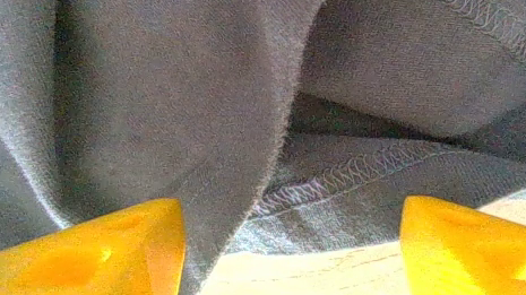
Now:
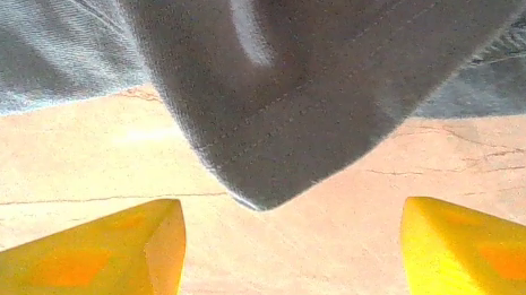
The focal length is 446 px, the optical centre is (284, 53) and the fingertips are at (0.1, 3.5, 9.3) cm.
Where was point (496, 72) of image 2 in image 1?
[283, 223]
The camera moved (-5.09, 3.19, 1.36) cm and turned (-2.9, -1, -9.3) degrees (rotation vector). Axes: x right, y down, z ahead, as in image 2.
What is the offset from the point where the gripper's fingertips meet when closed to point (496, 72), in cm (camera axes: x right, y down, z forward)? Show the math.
In image 1: (283, 223)
Lens distortion: small
With the camera's turn undone = (283, 223) rotated by (2.9, 1, 9.3) degrees = (266, 196)
Shift in x = 266 − 496 = -230 px
Pixels from centre = 266 − 284 = -18 px
Depth = (focal length × move right − pixels from centre × move ahead) / shift = (446 × (-5.09) − (-18) × 1.36) / (-230) = (-2270.14 − (-24.48)) / (-230) = -2245.66 / (-230) = 9.8 cm
Right of the camera = (x − centre x) × depth / focal length = (496 − 284) × 9.8 / 446 = 4.7 cm
Down from the camera = (y − centre y) × depth / focal length = (72 − 53) × 9.8 / 446 = 0.4 cm
Offset = (right, down, depth) − fingertips = (4.7, 0.4, 9.8) − (0.1, 3.5, 9.3) = (4.6, -3.1, 0.5) cm
Between the fingers? no
